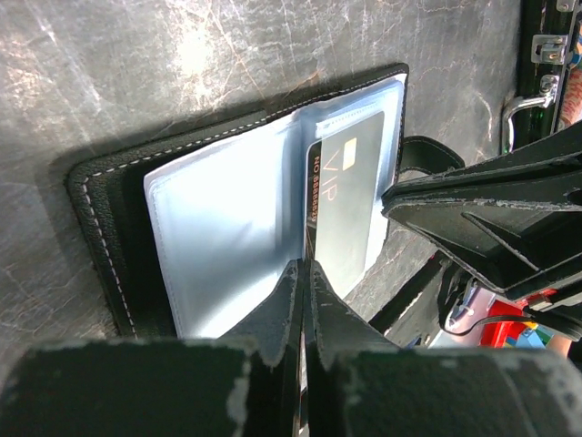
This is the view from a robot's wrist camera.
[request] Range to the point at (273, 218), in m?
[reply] That's 0.140 meters.
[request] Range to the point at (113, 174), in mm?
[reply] Around 94 millimeters.
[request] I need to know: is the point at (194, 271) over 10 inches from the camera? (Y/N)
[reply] N
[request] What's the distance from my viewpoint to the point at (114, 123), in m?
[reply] I'd estimate 0.094 meters.
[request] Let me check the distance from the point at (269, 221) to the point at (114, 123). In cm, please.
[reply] 6.1 centimeters or so.
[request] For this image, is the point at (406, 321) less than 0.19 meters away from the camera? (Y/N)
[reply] N
